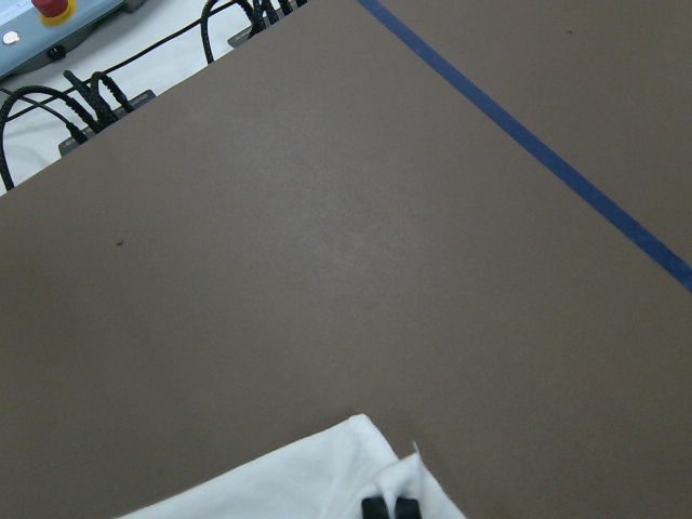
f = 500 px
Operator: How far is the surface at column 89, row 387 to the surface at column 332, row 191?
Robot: around 16.1 centimetres
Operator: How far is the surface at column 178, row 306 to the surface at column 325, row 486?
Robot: around 11.7 centimetres
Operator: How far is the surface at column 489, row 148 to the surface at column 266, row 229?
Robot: around 13.3 centimetres
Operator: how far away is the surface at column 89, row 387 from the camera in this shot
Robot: around 24.9 centimetres
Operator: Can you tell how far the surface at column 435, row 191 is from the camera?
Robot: around 27.4 centimetres
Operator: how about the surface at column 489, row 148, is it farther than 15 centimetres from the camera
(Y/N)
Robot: Y
